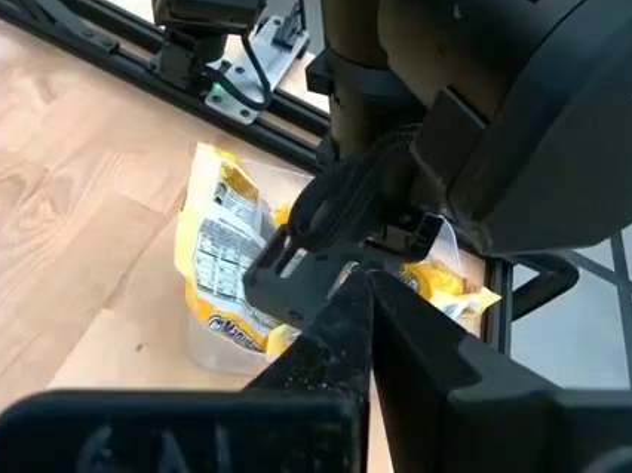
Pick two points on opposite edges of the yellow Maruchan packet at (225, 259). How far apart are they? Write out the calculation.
Real size ≈ 11.7 cm
Endpoints: (222, 151), (228, 336)
Size in pixels = √((228 − 222)² + (336 − 151)²) = 185 px
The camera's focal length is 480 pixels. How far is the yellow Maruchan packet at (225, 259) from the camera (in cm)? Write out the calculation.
Distance = focal length × real size ÷ size in pixels = 480 × 11.7 ÷ 185 = 30.4 cm
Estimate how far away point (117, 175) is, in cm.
40.4
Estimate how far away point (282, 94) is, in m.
0.508
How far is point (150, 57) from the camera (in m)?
0.487
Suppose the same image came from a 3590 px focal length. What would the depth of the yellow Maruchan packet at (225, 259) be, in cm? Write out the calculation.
Distance = focal length × real size ÷ size in pixels = 3590 × 11.7 ÷ 185 = 227.0 cm
